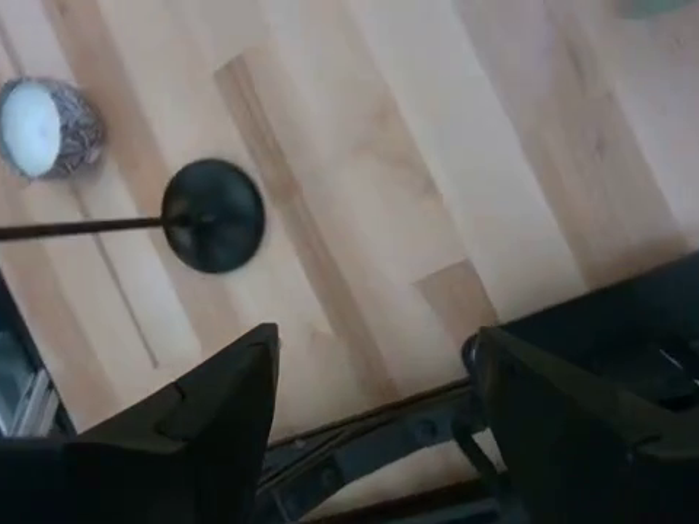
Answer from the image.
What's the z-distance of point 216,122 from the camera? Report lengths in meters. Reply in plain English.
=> Point 216,122 has a depth from the camera of 0.269 m.
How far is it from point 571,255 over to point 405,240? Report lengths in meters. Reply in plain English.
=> As the crow flies, point 571,255 to point 405,240 is 0.077 m.
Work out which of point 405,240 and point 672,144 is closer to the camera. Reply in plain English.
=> Of point 405,240 and point 672,144, the lower depth value goes to point 672,144.
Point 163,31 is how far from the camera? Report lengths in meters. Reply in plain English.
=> In this image, the depth of point 163,31 is roughly 0.272 m.
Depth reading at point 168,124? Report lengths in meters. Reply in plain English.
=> Point 168,124 sits 0.279 m from the camera.
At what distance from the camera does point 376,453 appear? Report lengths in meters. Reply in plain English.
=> Point 376,453 appears at a camera distance of 0.227 m.
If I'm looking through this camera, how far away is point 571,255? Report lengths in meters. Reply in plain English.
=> The distance between the lens and point 571,255 is 0.218 m.
